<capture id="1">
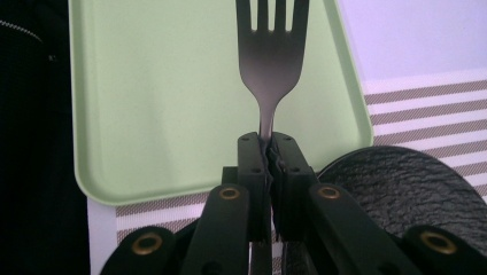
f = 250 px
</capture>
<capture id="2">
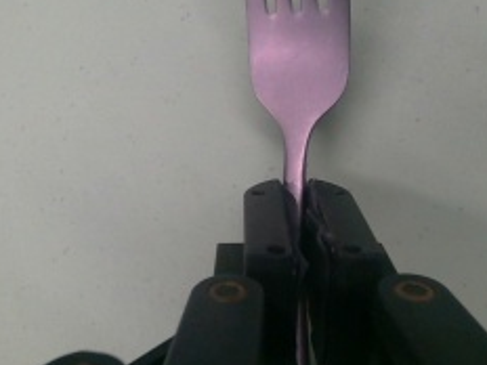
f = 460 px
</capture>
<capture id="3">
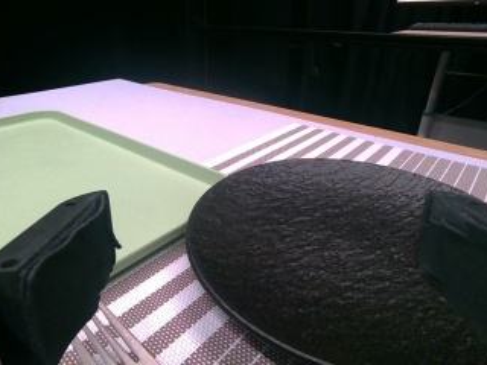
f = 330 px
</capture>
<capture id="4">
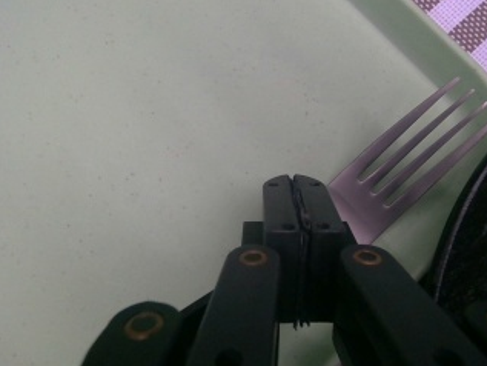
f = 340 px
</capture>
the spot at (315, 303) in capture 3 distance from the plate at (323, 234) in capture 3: 6.5 centimetres
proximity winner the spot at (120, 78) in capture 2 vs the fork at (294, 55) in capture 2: the fork at (294, 55) in capture 2
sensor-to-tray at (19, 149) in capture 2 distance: 14.5 centimetres
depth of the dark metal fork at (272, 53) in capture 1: 10.0 centimetres
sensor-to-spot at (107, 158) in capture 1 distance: 21.5 centimetres
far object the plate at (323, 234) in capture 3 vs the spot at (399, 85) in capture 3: the spot at (399, 85) in capture 3
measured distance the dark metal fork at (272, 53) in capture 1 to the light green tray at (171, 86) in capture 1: 16.0 centimetres
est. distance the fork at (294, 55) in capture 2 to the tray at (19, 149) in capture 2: 9.6 centimetres
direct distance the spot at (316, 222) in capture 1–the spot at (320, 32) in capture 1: 25.7 centimetres
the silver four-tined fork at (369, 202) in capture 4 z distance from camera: 11.4 centimetres
